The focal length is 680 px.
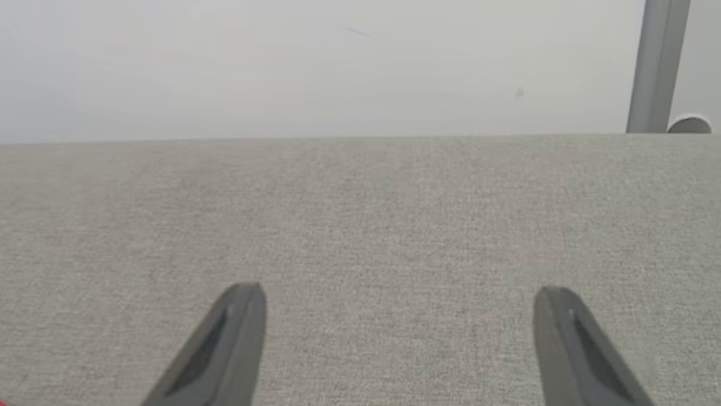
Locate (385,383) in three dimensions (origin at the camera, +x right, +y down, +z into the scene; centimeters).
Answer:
(1.0, 7.2, 27.3)

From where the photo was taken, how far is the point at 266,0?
0.604 metres

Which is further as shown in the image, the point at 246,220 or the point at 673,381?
the point at 246,220

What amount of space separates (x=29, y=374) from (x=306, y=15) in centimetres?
40.9

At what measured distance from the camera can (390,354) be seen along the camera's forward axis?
0.285 metres

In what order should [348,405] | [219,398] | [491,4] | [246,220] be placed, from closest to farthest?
[219,398] < [348,405] < [246,220] < [491,4]

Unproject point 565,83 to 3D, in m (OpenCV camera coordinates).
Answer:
(0.193, -0.112, 0.628)

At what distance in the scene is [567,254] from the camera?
13.13 inches

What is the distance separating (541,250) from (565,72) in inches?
13.24

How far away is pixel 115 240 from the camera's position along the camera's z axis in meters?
0.366

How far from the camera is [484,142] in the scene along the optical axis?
452 millimetres

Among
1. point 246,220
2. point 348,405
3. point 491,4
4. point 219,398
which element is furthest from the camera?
point 491,4

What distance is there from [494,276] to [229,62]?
0.400 m

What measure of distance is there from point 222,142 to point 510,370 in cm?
28.2

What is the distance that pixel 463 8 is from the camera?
1.959ft

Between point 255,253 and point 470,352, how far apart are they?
0.124 metres

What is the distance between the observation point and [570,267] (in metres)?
0.325

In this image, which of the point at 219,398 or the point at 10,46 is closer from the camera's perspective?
the point at 219,398

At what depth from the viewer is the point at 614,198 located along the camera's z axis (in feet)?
1.244

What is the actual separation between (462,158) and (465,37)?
21.9 cm

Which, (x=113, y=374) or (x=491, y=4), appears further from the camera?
(x=491, y=4)

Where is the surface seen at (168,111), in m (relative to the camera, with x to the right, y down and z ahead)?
(-0.186, -0.089, 0.666)

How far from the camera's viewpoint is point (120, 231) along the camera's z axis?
372 millimetres
